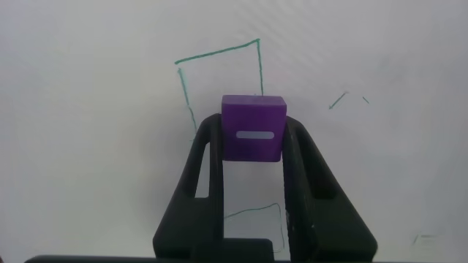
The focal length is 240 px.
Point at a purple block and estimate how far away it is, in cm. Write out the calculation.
Location: (253, 128)
Edge pixels: (223, 127), (284, 129)
Span in the image = √((284 − 223)² + (129 − 127)²) = 61 px
Actual span ≈ 2.8 cm
Depth = focal length × actual span ÷ span in the image = 240 × 2.8 ÷ 61 = 11.0 cm
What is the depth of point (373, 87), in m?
0.14
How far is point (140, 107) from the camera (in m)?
0.14
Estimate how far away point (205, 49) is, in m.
0.12
